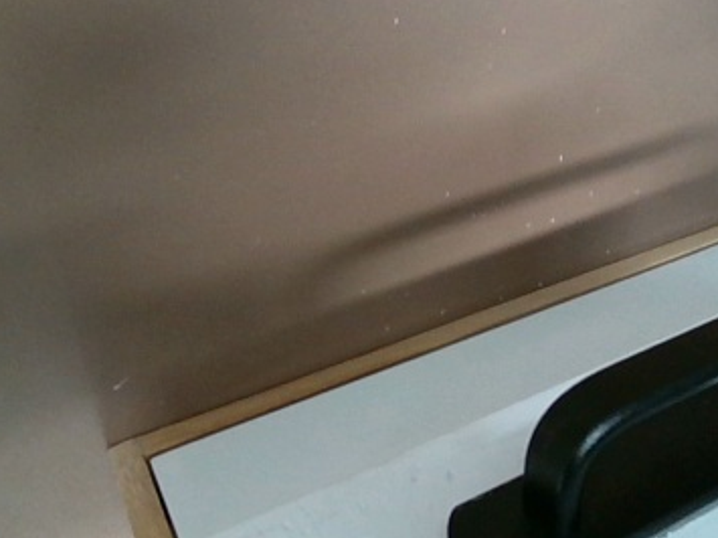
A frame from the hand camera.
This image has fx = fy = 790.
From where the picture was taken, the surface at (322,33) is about 26.9 centimeters away.
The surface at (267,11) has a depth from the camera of 25.8 centimeters.
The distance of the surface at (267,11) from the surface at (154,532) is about 17.8 centimeters.
